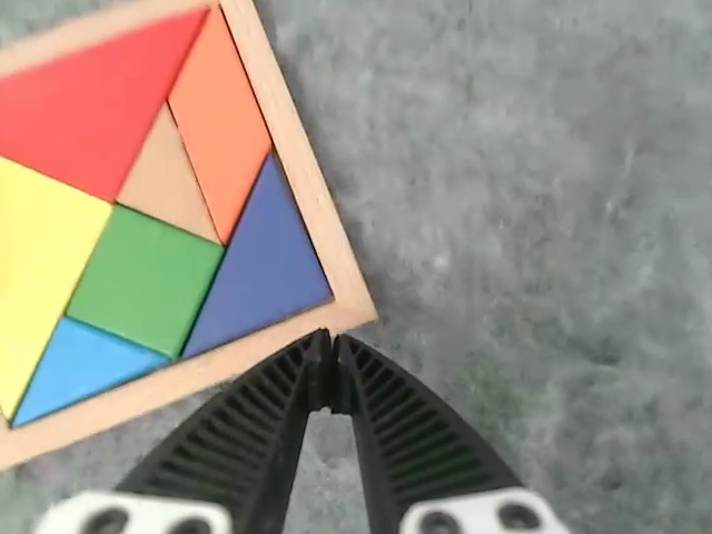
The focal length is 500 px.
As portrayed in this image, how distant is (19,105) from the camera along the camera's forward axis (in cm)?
15.7

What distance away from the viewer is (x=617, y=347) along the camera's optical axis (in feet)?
0.540

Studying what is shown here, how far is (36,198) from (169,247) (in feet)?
0.145

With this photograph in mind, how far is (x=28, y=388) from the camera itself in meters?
0.148

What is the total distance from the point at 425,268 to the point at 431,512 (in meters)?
0.098

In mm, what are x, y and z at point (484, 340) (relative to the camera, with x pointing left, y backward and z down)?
(-38, -164, 24)

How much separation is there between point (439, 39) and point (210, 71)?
0.255 ft

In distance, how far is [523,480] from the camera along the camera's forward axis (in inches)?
6.26

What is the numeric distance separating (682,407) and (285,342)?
0.129 m

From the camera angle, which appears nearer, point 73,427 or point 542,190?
point 73,427

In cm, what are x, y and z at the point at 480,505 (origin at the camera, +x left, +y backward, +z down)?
(-1.7, -7.5, 3.6)

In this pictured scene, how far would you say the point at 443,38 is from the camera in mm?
174

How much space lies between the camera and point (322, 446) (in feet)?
0.519

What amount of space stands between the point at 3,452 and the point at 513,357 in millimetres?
157

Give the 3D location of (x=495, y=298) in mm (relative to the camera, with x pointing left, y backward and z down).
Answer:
(-42, -166, 10)

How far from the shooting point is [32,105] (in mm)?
157

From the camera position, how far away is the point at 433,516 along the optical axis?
0.245 feet

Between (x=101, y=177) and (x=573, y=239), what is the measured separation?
152 millimetres

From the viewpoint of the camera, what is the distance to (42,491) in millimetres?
154
